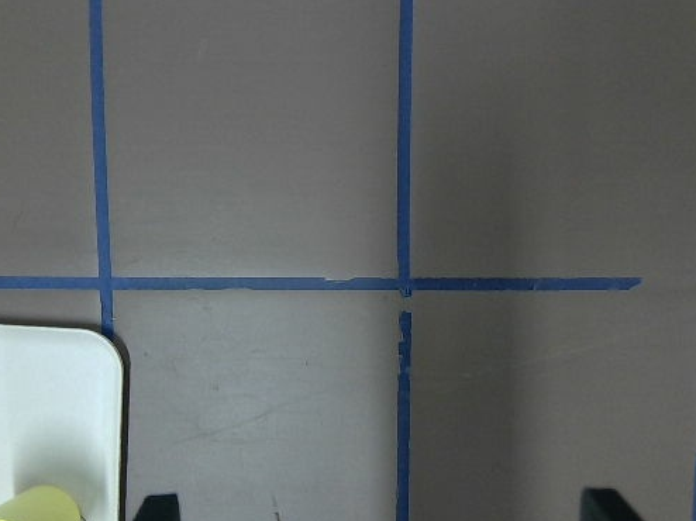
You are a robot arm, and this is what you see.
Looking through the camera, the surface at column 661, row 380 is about 530 mm away.
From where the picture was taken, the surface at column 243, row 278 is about 521 mm away.
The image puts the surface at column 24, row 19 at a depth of 493 mm.
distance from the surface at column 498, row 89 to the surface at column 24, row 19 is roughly 360 mm
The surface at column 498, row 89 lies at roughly 500 mm from the camera.
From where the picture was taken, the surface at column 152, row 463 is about 541 mm away.
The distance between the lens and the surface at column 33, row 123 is 504 mm.
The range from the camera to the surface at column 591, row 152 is 507 mm.
